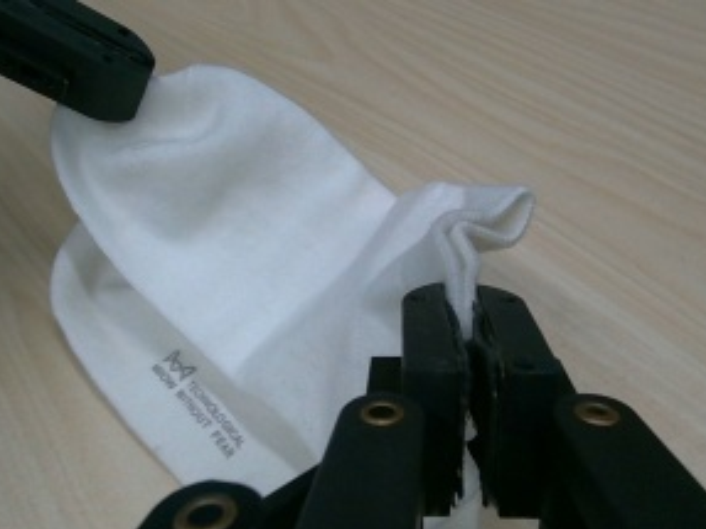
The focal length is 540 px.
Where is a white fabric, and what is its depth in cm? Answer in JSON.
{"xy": [244, 254], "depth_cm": 17.8}
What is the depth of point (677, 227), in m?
0.197
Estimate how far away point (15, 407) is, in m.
0.176
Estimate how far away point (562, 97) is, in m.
0.238
